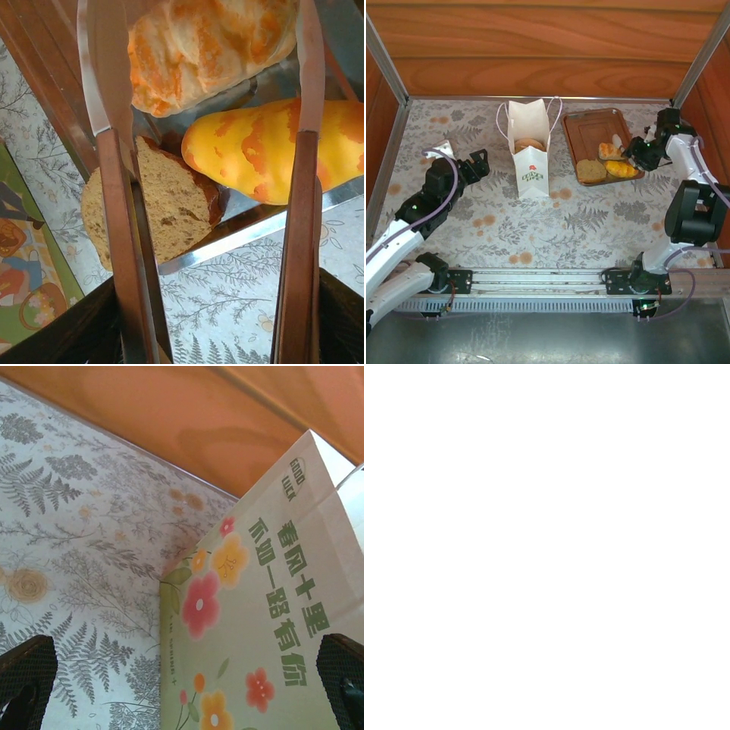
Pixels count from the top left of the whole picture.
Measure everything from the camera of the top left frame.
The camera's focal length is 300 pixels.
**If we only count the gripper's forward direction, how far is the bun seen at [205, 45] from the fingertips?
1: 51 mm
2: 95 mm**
2: 95 mm

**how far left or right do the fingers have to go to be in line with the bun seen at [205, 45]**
Left by 7 mm

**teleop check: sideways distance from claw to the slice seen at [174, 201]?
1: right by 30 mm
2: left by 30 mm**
2: left by 30 mm

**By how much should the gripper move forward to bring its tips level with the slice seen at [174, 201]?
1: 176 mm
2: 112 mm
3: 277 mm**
2: 112 mm

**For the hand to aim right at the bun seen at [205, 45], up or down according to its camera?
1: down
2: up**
2: up

